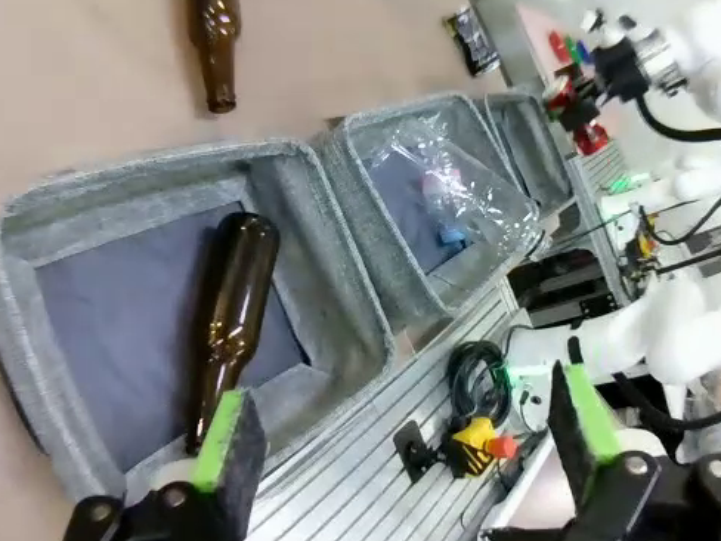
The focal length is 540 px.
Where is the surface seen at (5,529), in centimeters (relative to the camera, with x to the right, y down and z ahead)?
(-24.3, 17.8, 27.7)

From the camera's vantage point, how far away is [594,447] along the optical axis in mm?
101

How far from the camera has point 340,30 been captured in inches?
28.16

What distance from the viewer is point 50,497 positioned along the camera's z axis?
1.005 feet

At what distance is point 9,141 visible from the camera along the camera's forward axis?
1.163ft

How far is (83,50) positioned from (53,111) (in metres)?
0.072

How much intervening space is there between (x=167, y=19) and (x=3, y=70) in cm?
19.1

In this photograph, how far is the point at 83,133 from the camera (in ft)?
1.316

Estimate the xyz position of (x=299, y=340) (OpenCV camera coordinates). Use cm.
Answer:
(-5.7, 6.6, 49.7)

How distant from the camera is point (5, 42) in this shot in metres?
0.358

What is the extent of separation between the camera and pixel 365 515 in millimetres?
497

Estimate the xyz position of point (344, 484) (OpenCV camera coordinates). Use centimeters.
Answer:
(-1.6, 20.7, 49.2)

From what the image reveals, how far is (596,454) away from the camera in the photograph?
9.9 centimetres

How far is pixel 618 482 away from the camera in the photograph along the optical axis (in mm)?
86
